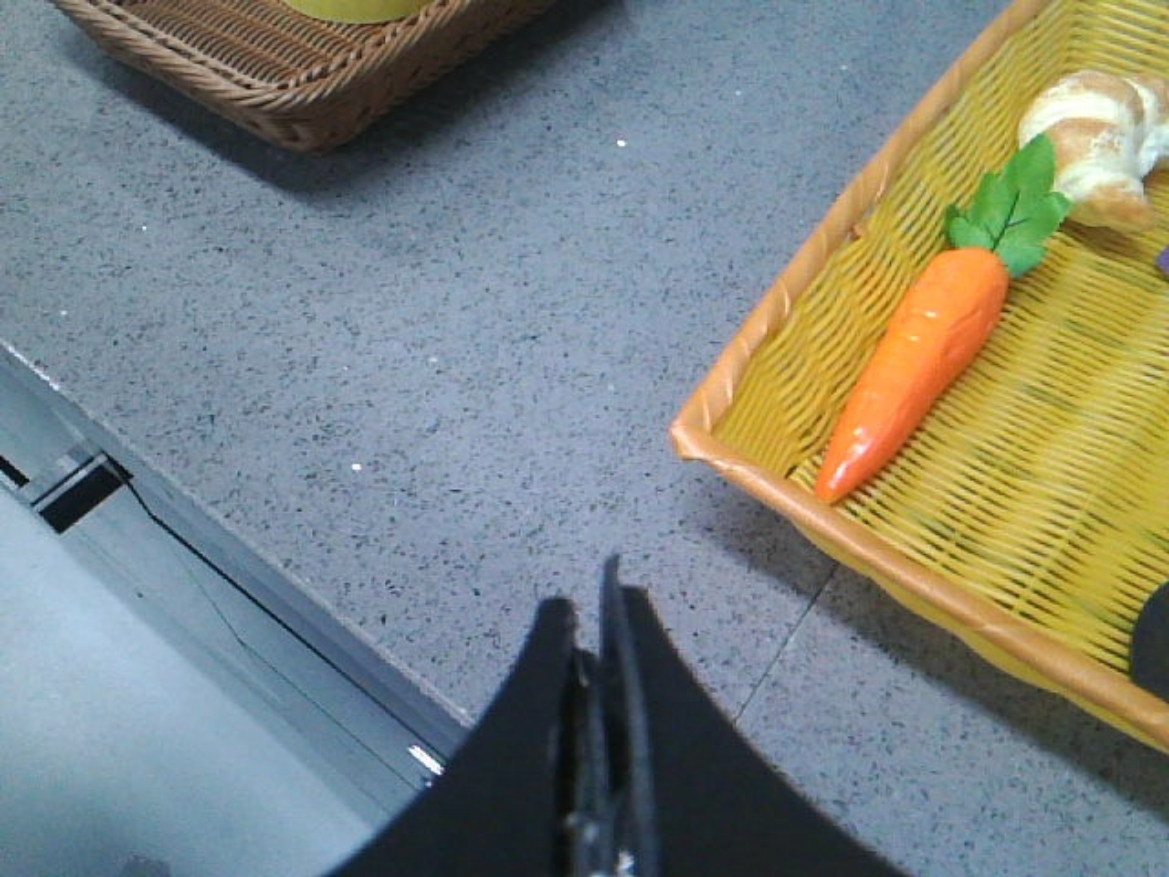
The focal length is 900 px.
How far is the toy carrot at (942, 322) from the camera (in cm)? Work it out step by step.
Real span ≈ 3.7 cm
Opposite edges: (904, 297), (980, 348)
Span in pixels = sqrt((980 - 904)^2 + (348 - 297)^2) = 92 px
Depth = focal length * real span / span in pixels = 900 * 3.7 / 92 = 36.2 cm
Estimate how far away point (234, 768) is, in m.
1.002
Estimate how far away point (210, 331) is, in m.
0.407
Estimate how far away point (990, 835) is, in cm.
29.4
